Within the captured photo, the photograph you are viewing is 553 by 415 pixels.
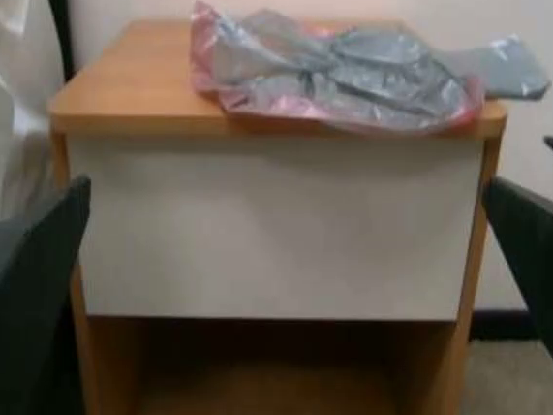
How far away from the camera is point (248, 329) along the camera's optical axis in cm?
79.6

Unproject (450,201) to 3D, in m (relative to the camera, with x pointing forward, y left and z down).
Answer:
(0.428, -0.152, -0.005)

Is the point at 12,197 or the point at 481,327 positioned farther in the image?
the point at 481,327

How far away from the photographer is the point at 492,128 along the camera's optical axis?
38.8 centimetres

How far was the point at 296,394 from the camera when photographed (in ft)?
2.32

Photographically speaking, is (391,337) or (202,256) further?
(391,337)

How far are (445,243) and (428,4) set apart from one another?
36.3 cm

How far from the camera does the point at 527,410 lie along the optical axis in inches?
31.80

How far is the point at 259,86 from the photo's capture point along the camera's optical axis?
1.219ft

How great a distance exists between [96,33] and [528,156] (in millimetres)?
696

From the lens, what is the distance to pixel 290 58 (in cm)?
42.0

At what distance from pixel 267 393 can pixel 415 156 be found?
15.61 inches

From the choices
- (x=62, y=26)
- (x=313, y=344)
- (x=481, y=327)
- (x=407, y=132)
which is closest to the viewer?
(x=407, y=132)

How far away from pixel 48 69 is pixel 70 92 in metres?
0.17

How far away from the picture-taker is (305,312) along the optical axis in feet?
1.52

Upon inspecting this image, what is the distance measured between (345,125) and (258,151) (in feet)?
0.28

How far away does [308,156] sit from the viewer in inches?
16.03

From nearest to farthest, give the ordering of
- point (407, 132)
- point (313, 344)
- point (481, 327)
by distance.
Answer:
1. point (407, 132)
2. point (313, 344)
3. point (481, 327)

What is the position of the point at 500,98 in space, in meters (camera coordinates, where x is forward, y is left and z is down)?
(0.422, -0.193, -0.071)

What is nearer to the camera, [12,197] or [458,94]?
[458,94]

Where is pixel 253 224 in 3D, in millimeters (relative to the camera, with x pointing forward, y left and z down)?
(428, 22, 11)

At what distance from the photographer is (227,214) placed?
0.42m

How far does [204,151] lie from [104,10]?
386 mm
